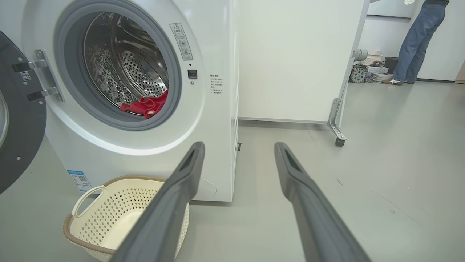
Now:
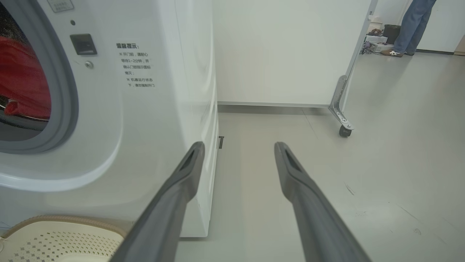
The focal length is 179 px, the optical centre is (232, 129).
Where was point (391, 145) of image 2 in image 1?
[379, 154]
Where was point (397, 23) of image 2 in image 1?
[396, 55]
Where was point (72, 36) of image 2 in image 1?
[188, 70]
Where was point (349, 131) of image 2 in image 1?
[343, 141]
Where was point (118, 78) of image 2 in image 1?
[205, 89]
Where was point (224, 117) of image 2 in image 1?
[243, 129]
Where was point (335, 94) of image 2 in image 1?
[331, 113]
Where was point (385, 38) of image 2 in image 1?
[386, 69]
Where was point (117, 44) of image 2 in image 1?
[210, 74]
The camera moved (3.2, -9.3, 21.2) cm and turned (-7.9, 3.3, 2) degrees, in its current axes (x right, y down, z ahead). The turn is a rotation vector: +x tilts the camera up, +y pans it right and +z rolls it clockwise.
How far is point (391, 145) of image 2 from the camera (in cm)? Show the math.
Match in image 1: (379, 154)
Lens distortion: too large to triangulate
Depth ≈ 74.0 cm
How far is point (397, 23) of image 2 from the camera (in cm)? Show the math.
Match in image 1: (396, 55)
Lens distortion: too large to triangulate
Depth ≈ 226.6 cm
